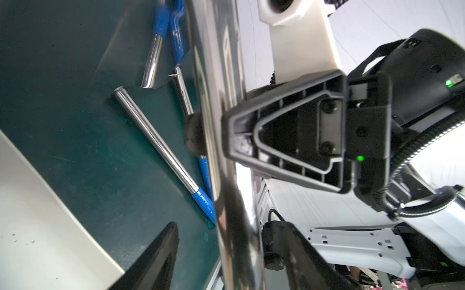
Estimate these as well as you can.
In this wrist-cam shot, is the blue grip seen at 202,199 on the left or the right side of the fingers?

left

Is the gripper going to be short of the blue grip seen at 202,199 even after moving 10 centimeters in the direction it points? Answer yes or no.

yes

